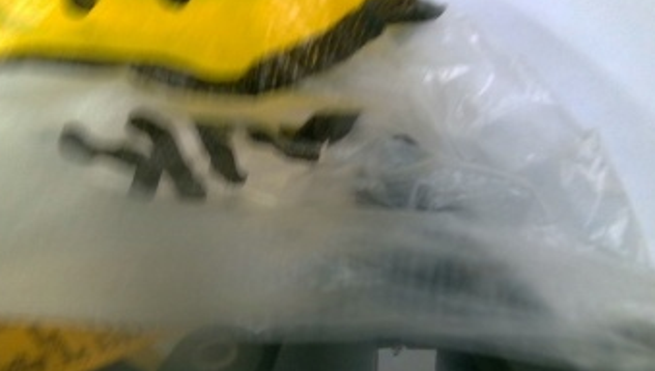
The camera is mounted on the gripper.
Query: What's the camera's distance to the yellow package @ <180, 8>?
Result: 4.5 inches
Query: I'd like the distance from the camera to pixel <240, 118>.
Result: 4.4 inches
Query: Report the depth value at pixel <159, 91>.
Result: 4.7 inches
Query: How far back from the lens is pixel <294, 80>?
Result: 4.3 inches
Query: Which is nearer to the camera, would you say: pixel <281, 4> or pixel <12, 89>?
Result: Pixel <281, 4>
Query: From where this photo was taken, how far away is pixel <60, 4>?
Result: 4.9 inches
Query: What's the camera's distance to pixel <18, 163>?
Result: 5.2 inches
Query: Please give distance of pixel <18, 163> from the yellow package @ <180, 8>.
Result: 2.8 inches
